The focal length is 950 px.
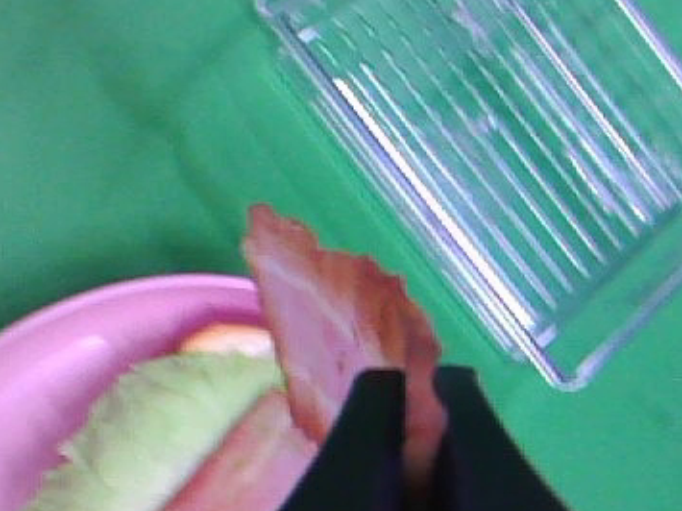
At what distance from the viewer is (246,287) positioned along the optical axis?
341mm

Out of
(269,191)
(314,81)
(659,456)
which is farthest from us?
(659,456)

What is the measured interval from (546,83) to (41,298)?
0.230 metres

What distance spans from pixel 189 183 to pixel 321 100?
0.064m

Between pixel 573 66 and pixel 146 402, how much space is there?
9.32 inches

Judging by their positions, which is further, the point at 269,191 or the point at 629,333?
the point at 269,191

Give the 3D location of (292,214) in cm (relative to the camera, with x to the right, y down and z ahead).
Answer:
(-1.9, -1.7, 38.4)

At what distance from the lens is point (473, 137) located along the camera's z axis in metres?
0.406

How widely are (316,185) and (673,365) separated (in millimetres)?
180

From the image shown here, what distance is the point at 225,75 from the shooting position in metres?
0.383

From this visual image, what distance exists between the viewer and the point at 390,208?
0.393 metres

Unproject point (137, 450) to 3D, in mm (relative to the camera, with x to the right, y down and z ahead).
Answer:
(-67, 65, 329)

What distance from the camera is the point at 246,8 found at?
388 mm

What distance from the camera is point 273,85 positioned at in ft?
1.271

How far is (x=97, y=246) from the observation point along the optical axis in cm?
36.3

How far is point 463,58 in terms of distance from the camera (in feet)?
1.343

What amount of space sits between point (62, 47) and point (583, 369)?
233mm

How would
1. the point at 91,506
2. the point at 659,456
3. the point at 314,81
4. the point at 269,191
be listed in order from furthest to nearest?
the point at 659,456, the point at 269,191, the point at 314,81, the point at 91,506

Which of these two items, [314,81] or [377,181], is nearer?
[314,81]

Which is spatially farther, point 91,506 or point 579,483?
point 579,483

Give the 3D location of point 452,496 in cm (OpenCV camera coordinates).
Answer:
(1.0, 2.2, 8.8)

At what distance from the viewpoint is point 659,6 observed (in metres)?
0.441
